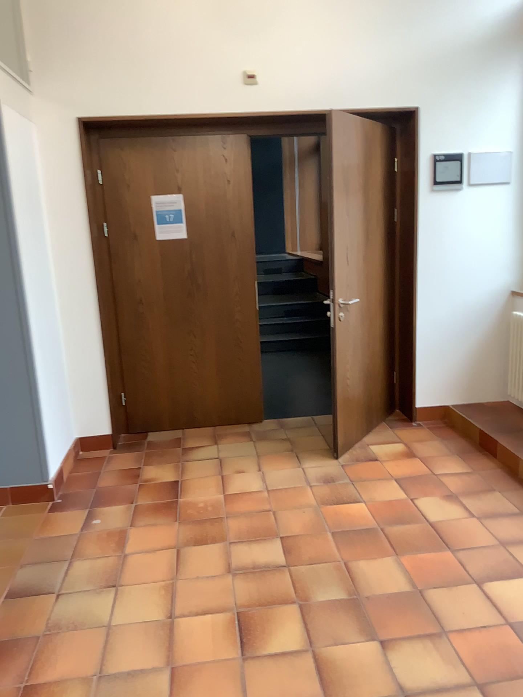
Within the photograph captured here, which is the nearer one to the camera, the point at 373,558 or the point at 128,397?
the point at 373,558

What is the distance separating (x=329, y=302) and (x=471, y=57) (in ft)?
6.31

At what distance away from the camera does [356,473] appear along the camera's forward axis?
346cm

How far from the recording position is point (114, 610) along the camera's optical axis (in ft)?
7.60

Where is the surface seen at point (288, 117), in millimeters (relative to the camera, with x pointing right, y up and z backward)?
(186, 1469, -3787)

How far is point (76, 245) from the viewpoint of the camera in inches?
148

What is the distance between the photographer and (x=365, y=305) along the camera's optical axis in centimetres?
405

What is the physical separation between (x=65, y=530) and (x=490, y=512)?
2163 mm

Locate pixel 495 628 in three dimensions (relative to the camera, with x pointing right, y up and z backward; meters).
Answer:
(0.86, -1.05, -2.11)

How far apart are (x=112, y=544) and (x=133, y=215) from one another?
7.35 ft

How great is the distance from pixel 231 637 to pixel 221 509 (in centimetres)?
99

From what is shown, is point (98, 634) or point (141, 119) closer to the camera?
point (98, 634)

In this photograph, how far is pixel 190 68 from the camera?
3633mm

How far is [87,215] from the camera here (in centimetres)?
371

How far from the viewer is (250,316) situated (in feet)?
14.0

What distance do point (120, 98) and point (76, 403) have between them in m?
2.00

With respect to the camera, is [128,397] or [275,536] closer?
[275,536]

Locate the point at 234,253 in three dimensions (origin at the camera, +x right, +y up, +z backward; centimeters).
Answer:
(-19, 63, -414)

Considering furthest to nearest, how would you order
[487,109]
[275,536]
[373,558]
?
[487,109] → [275,536] → [373,558]

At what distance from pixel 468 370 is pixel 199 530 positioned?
2419mm

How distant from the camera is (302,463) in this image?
367 centimetres

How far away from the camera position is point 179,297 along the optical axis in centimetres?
417

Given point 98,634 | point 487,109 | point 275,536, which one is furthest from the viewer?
point 487,109
